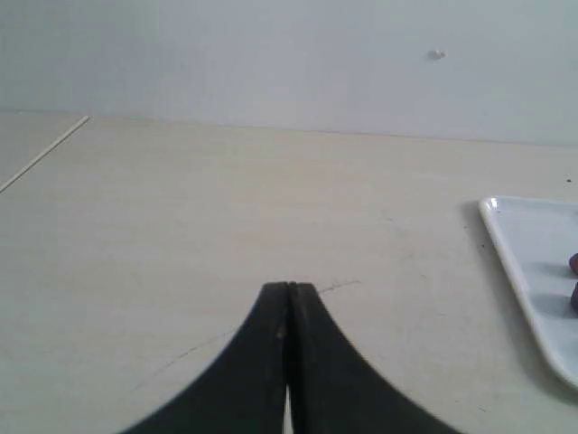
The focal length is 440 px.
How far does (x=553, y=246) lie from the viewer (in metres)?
0.449

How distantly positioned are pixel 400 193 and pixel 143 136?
1.241ft

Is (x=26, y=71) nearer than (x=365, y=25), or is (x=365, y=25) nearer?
(x=365, y=25)

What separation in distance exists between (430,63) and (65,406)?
1.880ft

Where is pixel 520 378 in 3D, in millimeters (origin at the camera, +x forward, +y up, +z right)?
(319, -129, 165)

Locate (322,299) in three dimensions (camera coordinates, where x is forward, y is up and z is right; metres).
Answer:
(0.379, -0.088, 0.030)

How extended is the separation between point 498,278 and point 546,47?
0.366m

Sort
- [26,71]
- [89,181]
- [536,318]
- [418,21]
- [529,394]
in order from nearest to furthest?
[529,394] → [536,318] → [89,181] → [418,21] → [26,71]

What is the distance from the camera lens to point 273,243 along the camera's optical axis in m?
0.444

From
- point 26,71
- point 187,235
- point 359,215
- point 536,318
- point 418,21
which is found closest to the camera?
point 536,318

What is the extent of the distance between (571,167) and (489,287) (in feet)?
1.019

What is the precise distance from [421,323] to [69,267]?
31.1 cm

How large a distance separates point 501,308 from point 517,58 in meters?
0.387

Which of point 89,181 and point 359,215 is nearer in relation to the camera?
point 359,215

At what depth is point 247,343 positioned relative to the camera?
0.277 feet

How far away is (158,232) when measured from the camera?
0.453 m

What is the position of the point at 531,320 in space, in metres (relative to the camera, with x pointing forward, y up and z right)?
(0.359, -0.099, 0.195)

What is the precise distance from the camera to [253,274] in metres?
0.405

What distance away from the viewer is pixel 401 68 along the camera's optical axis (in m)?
0.627

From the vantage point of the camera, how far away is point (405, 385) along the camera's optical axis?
0.311 m

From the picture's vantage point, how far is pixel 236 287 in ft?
1.281

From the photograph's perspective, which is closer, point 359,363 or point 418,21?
point 359,363

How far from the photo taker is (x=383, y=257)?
0.431 m
